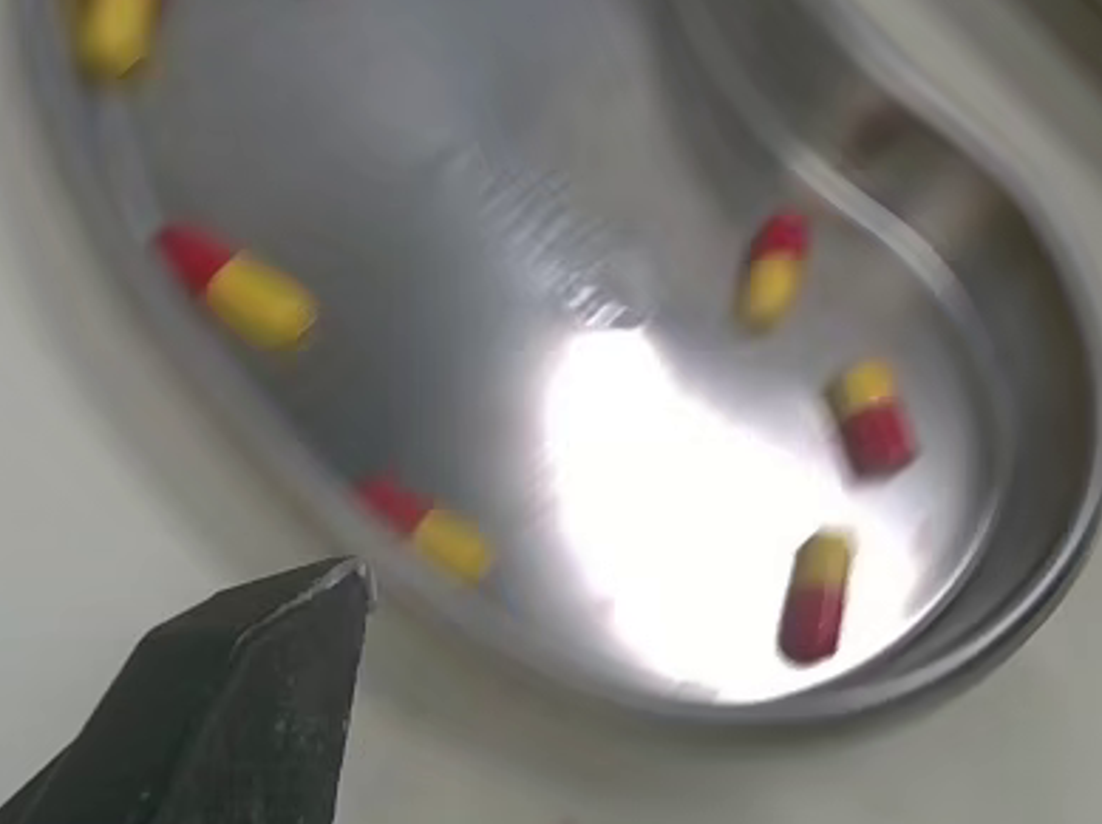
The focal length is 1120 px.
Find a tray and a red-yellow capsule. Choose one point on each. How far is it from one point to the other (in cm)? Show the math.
Tray: pixel (519, 131), depth ≈ 17.0 cm
Red-yellow capsule: pixel (267, 310), depth ≈ 14.9 cm
Difference in the image plane ≈ 4.3 cm
Depth difference = 17.0 − 14.9 = 2.1 cm
Straight-line distance = √(difference in the image plane² + depth difference²) = √(4.3² + 2.1²) = 4.8 cm
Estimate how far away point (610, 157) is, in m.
0.17
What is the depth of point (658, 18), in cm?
18.1
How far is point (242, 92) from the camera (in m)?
0.16
